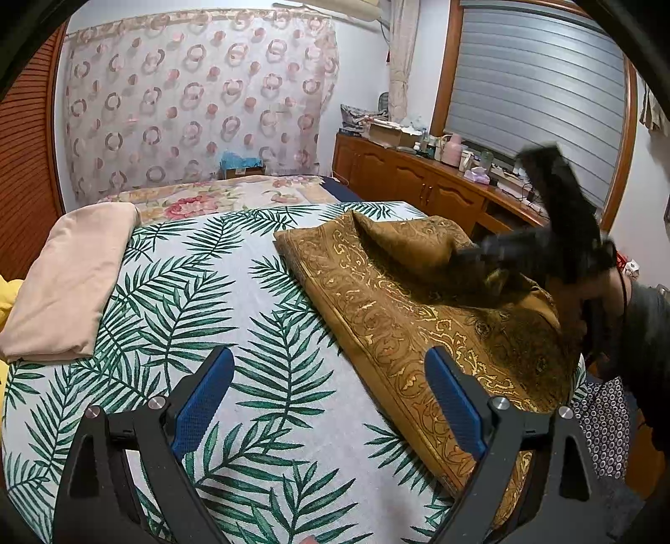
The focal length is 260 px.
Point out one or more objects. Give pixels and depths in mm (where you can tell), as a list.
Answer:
- bed [259, 317]: 218 mm
- folded beige cloth [71, 284]
- golden-brown patterned cloth [401, 317]: 210 mm

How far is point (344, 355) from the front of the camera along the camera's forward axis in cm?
20.1

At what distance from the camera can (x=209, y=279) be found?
24.3 cm

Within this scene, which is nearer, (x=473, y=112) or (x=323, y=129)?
(x=473, y=112)

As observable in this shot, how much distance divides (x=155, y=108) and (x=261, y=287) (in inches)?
75.61

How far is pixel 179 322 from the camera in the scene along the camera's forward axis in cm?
19.1

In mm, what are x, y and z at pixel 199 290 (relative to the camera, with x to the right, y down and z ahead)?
(-121, 9, 227)

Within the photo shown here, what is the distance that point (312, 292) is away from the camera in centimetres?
23.8

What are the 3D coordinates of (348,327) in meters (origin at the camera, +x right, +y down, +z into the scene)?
(0.017, 0.036, 0.204)

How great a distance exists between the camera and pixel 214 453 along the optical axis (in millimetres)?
122

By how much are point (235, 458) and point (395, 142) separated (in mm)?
1874

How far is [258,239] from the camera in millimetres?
316

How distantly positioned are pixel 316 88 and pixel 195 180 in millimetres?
1220

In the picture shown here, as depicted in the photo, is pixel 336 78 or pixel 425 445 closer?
pixel 425 445

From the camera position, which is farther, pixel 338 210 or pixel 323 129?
pixel 323 129

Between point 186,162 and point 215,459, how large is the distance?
2.017 meters

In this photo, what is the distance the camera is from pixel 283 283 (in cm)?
26.0

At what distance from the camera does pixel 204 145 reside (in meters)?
1.575
